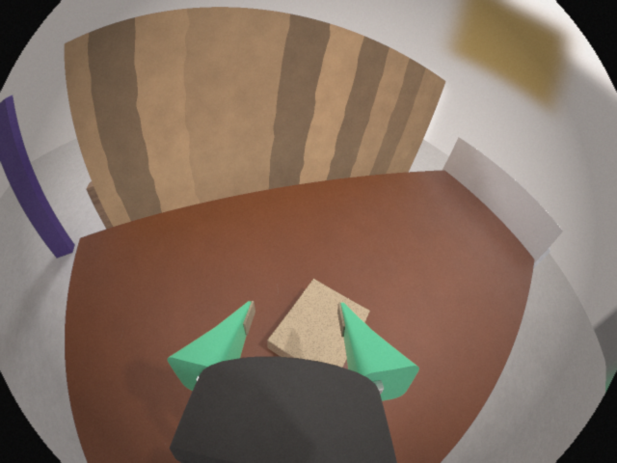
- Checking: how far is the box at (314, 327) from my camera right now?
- 22.3 cm
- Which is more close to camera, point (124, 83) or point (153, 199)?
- point (124, 83)
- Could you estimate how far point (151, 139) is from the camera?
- 38.5 cm
